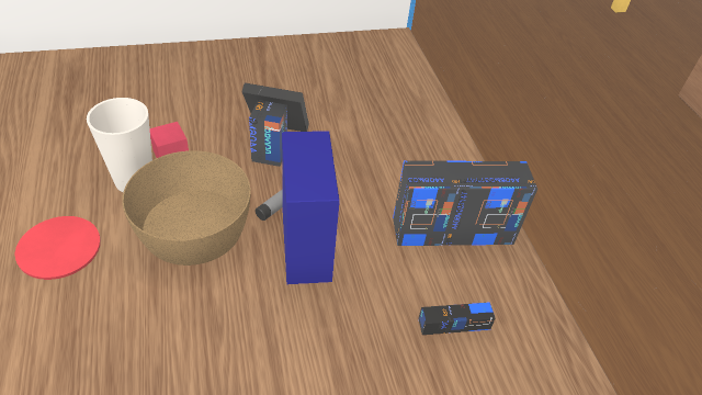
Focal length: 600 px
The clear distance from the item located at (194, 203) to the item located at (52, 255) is 4.4 centimetres.
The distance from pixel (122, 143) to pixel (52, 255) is 15.0 centimetres.
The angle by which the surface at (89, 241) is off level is 0°.
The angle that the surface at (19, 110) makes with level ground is 0°.
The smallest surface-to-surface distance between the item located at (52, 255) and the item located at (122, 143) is 5.9 centimetres.
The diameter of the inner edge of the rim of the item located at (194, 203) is 14.0 centimetres.
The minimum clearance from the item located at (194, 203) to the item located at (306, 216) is 3.7 centimetres.
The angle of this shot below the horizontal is 46°.
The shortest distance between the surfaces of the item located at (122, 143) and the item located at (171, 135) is 1.1 centimetres.
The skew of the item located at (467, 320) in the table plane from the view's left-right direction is 8°.
